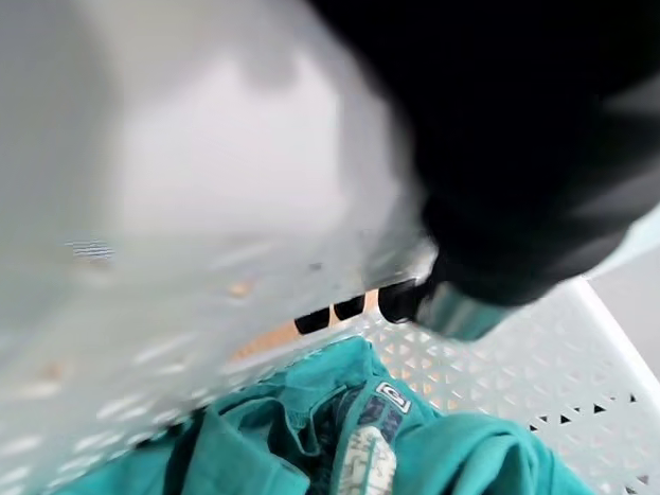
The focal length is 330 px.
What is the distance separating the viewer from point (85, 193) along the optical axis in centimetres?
3.4

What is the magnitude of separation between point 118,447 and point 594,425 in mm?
204

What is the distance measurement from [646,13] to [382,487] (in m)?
0.13

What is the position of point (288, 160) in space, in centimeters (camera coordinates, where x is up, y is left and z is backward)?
(1.1, 0.5, -4.4)

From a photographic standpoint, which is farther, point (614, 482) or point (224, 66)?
point (614, 482)

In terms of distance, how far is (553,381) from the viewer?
167 mm

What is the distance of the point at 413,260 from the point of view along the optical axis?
91 mm

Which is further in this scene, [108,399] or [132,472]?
[132,472]

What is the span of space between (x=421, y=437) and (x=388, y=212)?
10.5 cm

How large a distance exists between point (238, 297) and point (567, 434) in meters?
0.19

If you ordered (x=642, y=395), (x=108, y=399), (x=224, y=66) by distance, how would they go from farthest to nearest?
(x=642, y=395)
(x=108, y=399)
(x=224, y=66)

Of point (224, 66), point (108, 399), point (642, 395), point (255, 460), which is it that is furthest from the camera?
point (642, 395)

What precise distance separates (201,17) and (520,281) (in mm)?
69

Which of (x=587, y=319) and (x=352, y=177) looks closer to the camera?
(x=352, y=177)

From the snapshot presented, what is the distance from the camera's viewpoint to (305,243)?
0.06 meters

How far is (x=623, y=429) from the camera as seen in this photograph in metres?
0.15

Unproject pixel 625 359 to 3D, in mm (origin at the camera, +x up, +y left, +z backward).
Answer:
(-54, -142, -155)

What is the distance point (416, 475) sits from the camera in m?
0.11

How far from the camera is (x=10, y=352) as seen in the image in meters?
0.04

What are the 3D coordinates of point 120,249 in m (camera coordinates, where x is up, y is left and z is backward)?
(0.000, 0.024, -0.039)

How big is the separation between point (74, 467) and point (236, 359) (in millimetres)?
49

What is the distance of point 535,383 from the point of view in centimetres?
17.1

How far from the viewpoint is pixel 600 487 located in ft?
0.51
